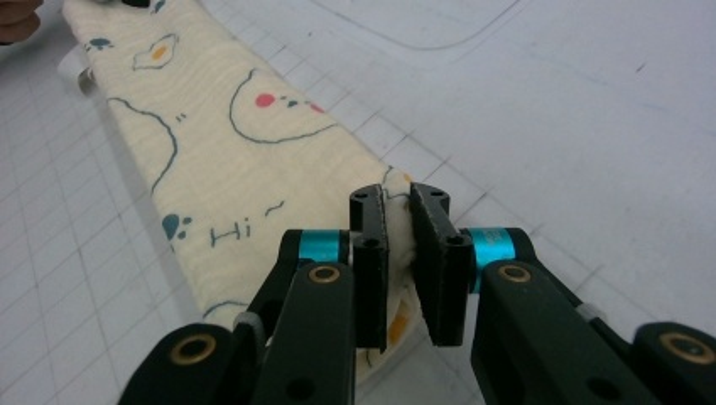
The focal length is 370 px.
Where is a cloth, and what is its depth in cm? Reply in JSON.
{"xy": [252, 164], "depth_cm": 13.4}
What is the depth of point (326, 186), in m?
0.119
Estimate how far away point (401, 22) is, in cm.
17.7
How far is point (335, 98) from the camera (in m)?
0.166
